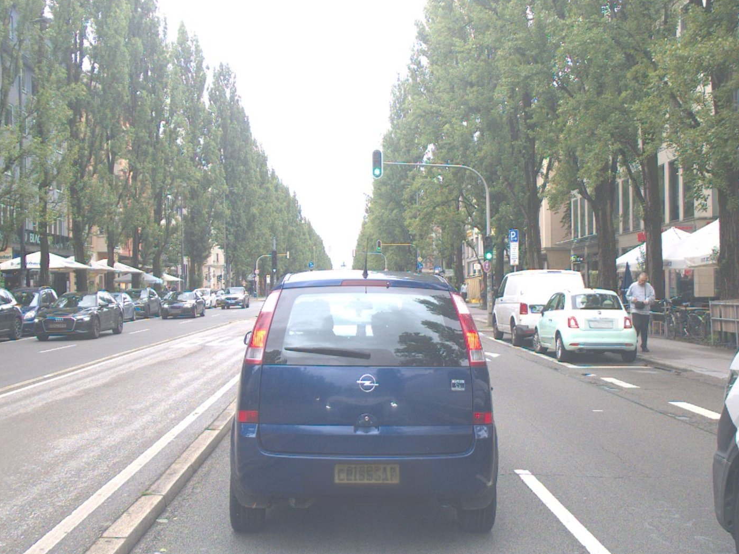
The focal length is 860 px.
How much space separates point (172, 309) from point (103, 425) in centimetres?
3775

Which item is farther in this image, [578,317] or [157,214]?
[157,214]

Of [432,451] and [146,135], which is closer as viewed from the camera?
[432,451]

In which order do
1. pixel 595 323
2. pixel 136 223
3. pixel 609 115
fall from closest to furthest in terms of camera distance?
pixel 595 323, pixel 609 115, pixel 136 223

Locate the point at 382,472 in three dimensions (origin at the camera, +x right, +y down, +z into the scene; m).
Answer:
(0.08, 1.06, 4.85)

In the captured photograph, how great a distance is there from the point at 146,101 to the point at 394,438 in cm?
5975

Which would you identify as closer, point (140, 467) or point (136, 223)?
point (140, 467)

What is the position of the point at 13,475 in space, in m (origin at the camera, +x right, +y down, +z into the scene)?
(-2.69, 1.43, 6.45)

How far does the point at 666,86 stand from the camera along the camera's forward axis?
18685 mm

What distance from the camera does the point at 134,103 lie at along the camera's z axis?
67.5 meters

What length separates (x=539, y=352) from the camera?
2021 cm

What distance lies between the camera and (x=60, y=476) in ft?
20.9

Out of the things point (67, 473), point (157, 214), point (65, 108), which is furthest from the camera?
point (157, 214)

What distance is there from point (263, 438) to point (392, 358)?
0.87 m

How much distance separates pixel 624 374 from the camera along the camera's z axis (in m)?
15.3

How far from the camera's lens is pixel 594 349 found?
18.5 meters

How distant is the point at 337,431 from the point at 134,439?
3.79 m

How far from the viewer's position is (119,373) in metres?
14.3

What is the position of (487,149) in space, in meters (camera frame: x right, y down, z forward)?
(6.31, -6.53, 46.08)

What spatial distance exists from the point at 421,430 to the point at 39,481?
3.08 m

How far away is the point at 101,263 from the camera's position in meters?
63.0

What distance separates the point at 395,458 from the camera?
4.87 m

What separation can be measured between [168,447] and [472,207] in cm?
5463
